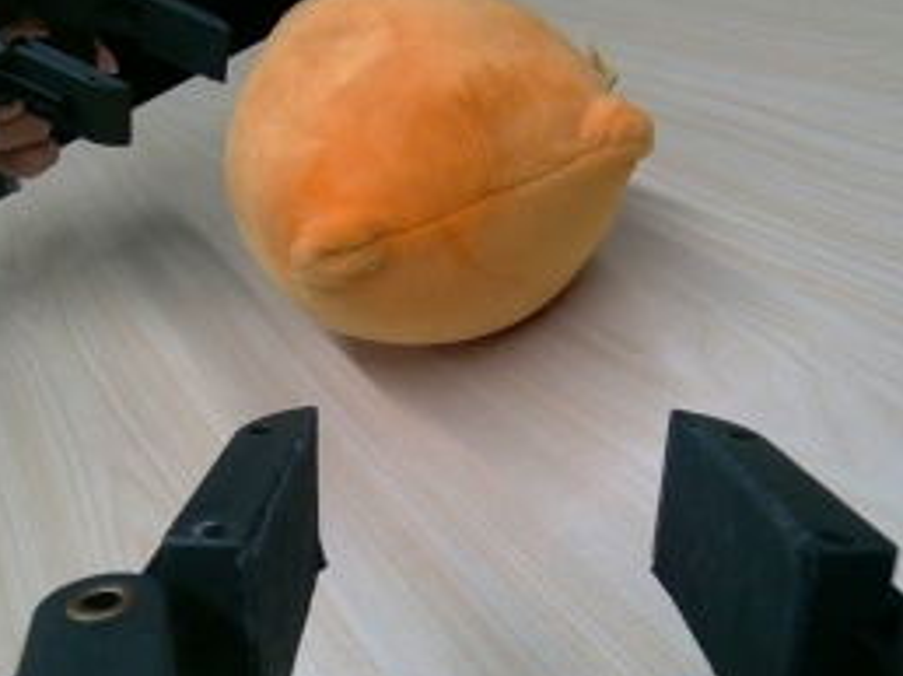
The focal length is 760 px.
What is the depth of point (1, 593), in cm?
25.1
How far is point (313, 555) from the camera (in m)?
0.102
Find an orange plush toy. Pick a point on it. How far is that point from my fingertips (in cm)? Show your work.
Where the fingertips would meet: pixel (476, 454), depth ≈ 11.2 cm
Orange plush toy: pixel (439, 141), depth ≈ 20.3 cm
Forward = object depth - fingertip depth = 20.3 - 11.2 = 9.1 cm
Right of the fingertips ≈ -0.3 cm
Down from the fingertips ≈ -7.8 cm
Distance = sqrt(forward^2 + right^2 + down^2) = sqrt(9.1^2 + (-0.3)^2 + (-7.8)^2) = 12.0 cm
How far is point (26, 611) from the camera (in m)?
0.241
